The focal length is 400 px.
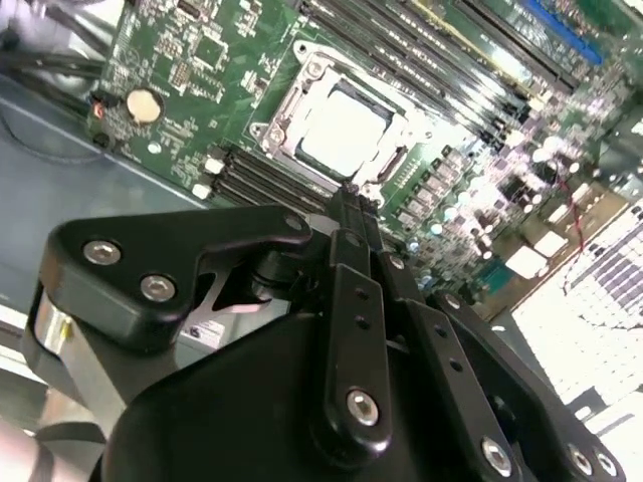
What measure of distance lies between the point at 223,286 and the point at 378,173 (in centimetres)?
17.5

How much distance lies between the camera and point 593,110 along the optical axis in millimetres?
243

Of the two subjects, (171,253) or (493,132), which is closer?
(171,253)

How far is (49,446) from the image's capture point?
28.1 centimetres

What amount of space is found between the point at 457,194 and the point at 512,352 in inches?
7.04

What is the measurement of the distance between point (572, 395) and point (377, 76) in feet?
0.678

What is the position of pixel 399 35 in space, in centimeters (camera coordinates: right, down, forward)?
(4.5, -11.4, 22.2)

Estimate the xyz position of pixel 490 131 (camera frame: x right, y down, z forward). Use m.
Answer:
(0.106, -0.067, 0.247)

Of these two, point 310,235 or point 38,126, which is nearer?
point 310,235

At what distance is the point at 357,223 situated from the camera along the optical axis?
14.0 centimetres

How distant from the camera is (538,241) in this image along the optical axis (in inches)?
10.23

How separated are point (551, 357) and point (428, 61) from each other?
187 millimetres

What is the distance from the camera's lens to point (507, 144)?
0.239 meters

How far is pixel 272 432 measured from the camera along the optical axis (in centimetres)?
6.0

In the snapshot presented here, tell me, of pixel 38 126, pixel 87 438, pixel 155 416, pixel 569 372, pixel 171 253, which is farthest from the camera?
pixel 87 438

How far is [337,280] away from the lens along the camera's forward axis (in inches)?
3.66

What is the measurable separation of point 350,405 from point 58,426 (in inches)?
12.83

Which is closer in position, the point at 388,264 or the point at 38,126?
the point at 388,264

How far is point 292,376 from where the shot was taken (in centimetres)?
7.1

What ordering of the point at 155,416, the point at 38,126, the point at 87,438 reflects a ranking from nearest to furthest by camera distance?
the point at 155,416 → the point at 38,126 → the point at 87,438

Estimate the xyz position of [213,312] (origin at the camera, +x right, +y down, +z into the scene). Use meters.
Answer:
(-0.027, 0.019, 0.100)

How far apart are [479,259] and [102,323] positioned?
0.279 metres

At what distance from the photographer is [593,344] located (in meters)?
0.214
